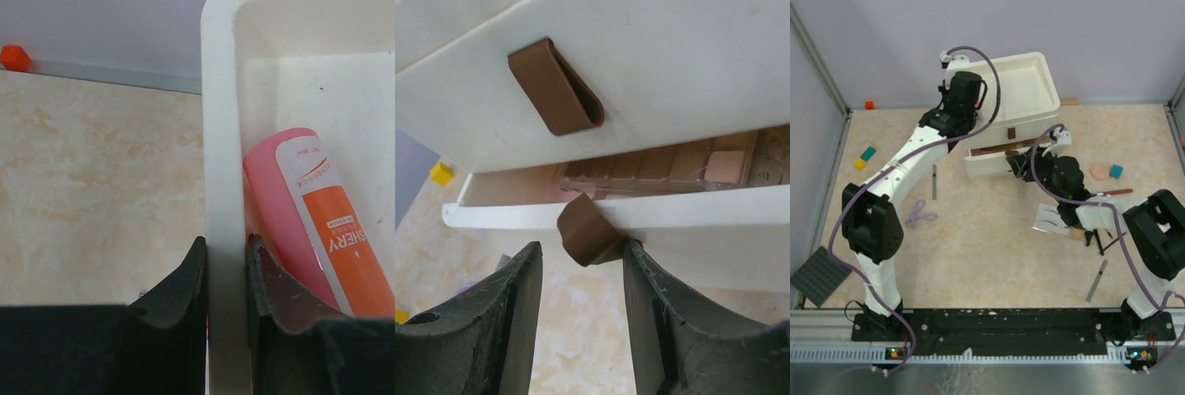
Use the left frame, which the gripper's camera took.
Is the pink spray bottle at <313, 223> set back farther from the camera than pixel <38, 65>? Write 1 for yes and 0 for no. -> 0
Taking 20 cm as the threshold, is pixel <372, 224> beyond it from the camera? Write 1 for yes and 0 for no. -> 0
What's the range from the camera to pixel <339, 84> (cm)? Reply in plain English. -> The estimated depth of pixel <339, 84> from the camera is 18.3 cm.
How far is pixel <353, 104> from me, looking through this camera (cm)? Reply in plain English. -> In this image, the depth of pixel <353, 104> is roughly 17.9 cm.
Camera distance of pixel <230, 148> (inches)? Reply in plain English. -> The distance between the lens and pixel <230, 148> is 5.7 in.
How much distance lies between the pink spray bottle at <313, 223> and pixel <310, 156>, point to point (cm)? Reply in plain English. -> From the pink spray bottle at <313, 223> to pixel <310, 156> it is 3.1 cm.
